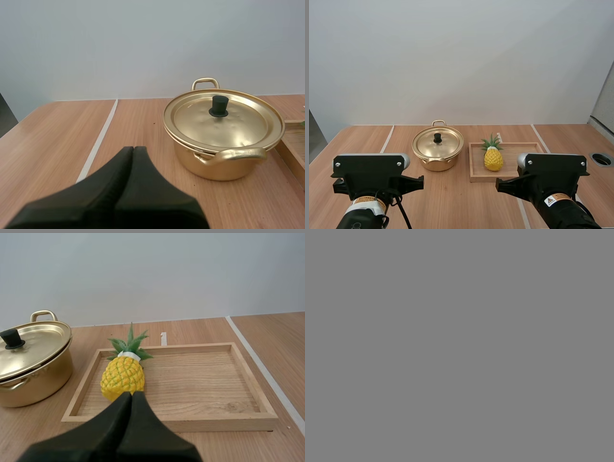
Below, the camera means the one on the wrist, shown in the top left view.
Need depth of the pot at pixel (223, 139) from the camera. (Unit: centimetres) Tell me briefly. Answer: Roughly 23.7 centimeters from the viewpoint.
Along the viewing direction, how far away is the surface at (57, 76)? (Unit: centimetres) Answer in a sentence. Answer: The depth is 48.8 centimeters.
dist the pot at pixel (223, 139) to the surface at (127, 89)? (Unit: centimetres) Tell me briefly. Answer: roughly 32.3 centimeters
Tell me how far it is between the surface at (285, 71) and the surface at (57, 76). (Unit: centimetres) Tell me briefly. Answer: Around 57.5 centimeters, point to point.
i need the depth for the surface at (285, 71)
(Unit: centimetres) Answer in a sentence. Answer: The surface at (285, 71) sits about 44.4 centimeters away.
